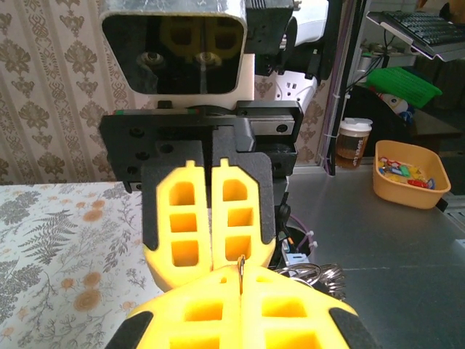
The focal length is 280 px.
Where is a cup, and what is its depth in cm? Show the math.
Pixel: (354, 129)
Edge pixels: (346, 167), (357, 117)
Size in pixels = √((357 − 346)² + (167 − 117)²) = 51 px
Real size ≈ 14.4 cm
Distance = focal length × real size / size in pixels = 280 × 14.4 / 51 = 79.1 cm
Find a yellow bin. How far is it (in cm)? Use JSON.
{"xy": [405, 194], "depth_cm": 66.8}
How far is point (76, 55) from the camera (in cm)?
62.9
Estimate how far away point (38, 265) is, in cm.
50.6
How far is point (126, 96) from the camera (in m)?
0.688
